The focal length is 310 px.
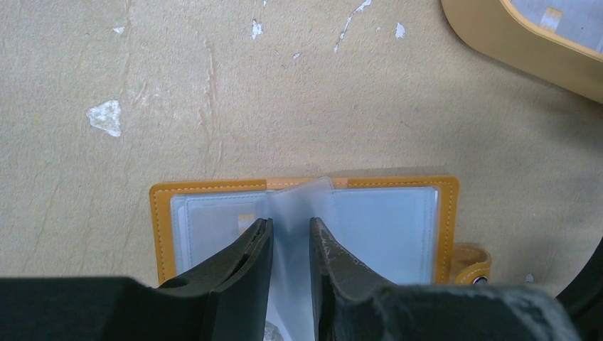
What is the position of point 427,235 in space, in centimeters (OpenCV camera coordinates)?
(6.3, 3.2, 15.9)

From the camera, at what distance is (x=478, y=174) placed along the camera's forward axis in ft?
0.553

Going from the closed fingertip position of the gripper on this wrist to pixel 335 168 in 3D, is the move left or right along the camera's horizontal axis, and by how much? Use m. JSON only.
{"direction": "right", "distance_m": 0.024}

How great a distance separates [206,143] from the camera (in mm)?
154

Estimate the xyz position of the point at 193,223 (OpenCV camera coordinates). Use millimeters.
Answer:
(-58, 26, 156)

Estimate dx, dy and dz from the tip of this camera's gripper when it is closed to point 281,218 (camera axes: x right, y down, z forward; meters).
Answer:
(-0.004, -0.002, 0.005)

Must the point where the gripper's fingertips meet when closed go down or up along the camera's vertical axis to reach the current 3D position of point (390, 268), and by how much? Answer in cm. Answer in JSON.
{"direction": "down", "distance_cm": 2.6}

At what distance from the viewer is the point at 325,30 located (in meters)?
0.149

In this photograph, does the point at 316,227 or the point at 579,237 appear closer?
the point at 316,227

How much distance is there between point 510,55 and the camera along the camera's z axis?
0.458 feet

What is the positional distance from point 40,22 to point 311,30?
12.4cm

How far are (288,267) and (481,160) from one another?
120 mm

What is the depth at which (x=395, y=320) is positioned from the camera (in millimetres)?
30

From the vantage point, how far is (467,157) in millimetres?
166

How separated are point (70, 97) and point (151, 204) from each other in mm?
63

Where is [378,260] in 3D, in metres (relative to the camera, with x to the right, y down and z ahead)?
(0.038, 0.046, 0.160)

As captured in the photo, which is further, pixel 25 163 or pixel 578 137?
pixel 578 137

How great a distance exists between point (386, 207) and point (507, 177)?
0.075 m

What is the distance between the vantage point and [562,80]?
146 millimetres

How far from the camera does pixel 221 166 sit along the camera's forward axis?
157 mm

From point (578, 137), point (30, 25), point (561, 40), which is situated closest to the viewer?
point (561, 40)

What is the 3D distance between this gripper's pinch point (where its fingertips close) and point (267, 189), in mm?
23

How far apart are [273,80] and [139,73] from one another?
64mm

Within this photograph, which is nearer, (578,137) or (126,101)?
(126,101)

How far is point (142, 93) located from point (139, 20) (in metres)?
0.033

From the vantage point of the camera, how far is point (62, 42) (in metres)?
0.141

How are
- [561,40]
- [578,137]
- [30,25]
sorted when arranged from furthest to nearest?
[578,137] > [30,25] > [561,40]
